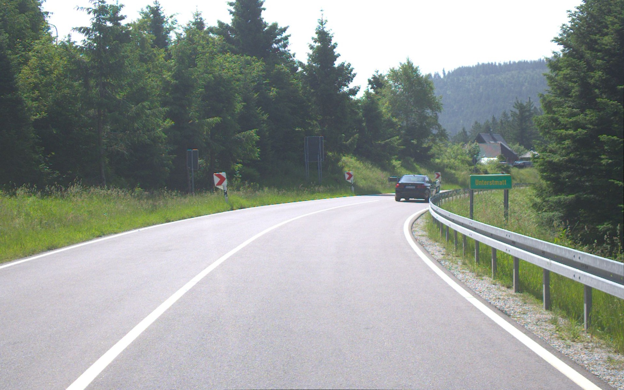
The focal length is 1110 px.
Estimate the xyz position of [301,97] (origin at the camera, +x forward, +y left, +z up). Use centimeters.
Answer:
(7809, 56, 648)

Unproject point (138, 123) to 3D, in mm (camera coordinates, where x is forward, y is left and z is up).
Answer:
(46565, 7152, 2819)

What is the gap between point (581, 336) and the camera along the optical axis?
10.6 metres

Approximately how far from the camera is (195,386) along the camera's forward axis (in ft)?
25.9

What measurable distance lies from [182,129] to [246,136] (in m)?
5.33

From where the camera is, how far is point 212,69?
202ft

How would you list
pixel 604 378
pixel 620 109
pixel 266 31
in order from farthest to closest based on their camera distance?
pixel 266 31, pixel 620 109, pixel 604 378

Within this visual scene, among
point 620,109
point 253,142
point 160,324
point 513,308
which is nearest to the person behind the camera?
point 160,324

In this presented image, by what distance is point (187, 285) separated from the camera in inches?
586

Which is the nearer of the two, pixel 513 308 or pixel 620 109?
pixel 513 308

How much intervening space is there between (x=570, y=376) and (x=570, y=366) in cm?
41

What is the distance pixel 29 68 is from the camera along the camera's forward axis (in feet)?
128

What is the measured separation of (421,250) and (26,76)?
2161cm

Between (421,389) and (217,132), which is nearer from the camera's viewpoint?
(421,389)

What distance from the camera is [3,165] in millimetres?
38522

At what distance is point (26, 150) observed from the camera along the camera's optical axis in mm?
38777

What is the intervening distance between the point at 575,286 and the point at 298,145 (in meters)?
64.6

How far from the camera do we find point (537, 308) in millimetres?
13210

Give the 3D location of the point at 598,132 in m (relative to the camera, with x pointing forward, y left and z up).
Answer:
(37.23, -9.63, 1.96)

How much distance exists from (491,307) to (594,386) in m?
4.74

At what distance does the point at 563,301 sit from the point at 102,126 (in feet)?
131

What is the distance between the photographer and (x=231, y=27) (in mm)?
79094
